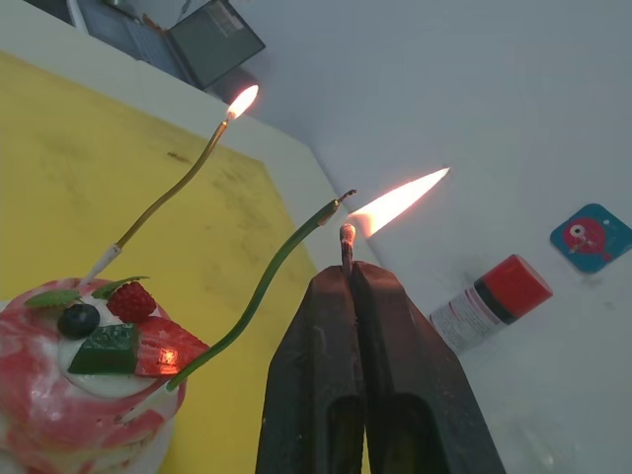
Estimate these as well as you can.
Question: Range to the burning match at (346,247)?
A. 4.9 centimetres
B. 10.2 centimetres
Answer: B

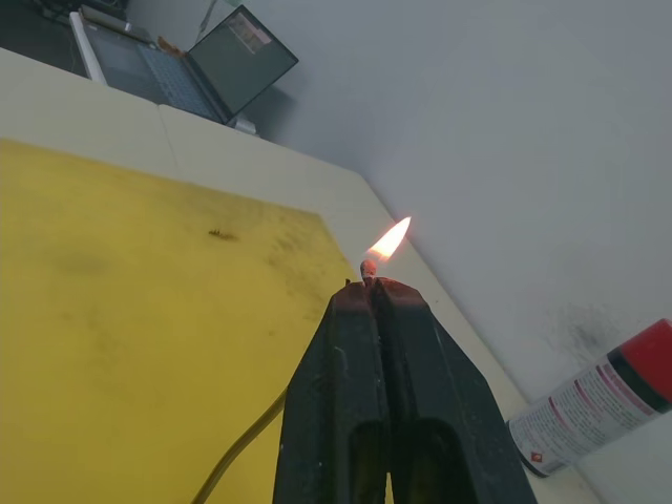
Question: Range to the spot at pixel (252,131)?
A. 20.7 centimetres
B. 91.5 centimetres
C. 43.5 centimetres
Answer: B

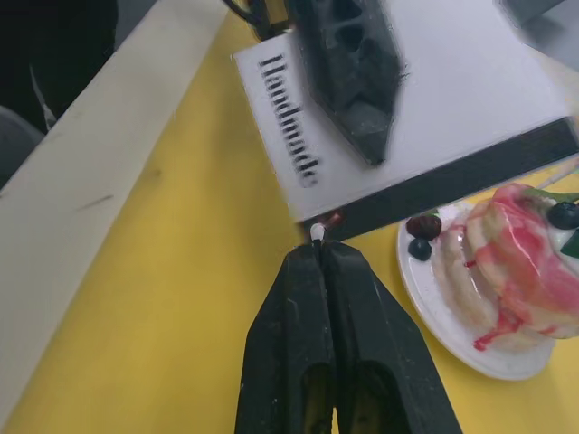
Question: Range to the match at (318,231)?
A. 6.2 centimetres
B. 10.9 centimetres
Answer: B

